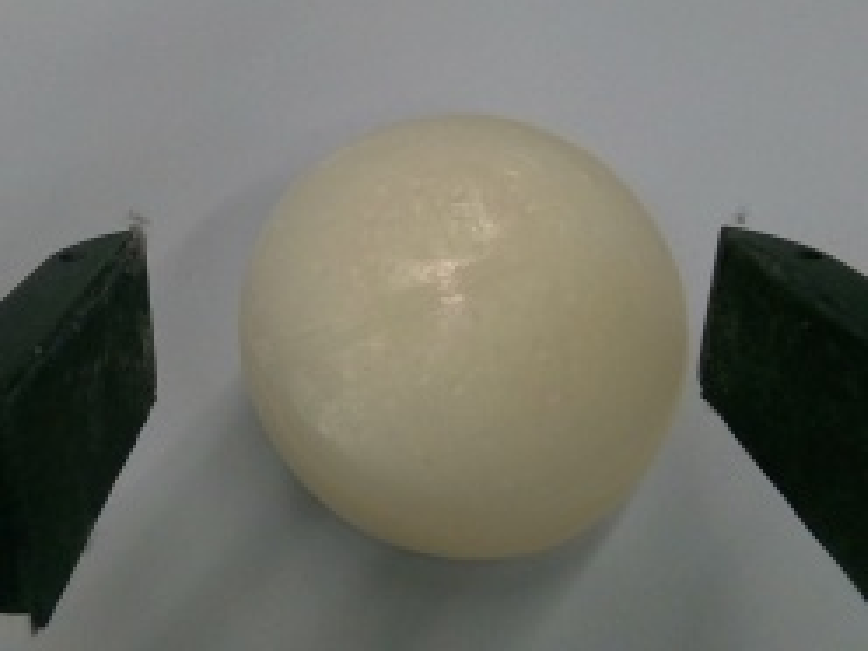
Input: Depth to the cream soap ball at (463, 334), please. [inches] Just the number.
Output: 4.1
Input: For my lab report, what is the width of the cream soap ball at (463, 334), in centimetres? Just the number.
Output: 6.2
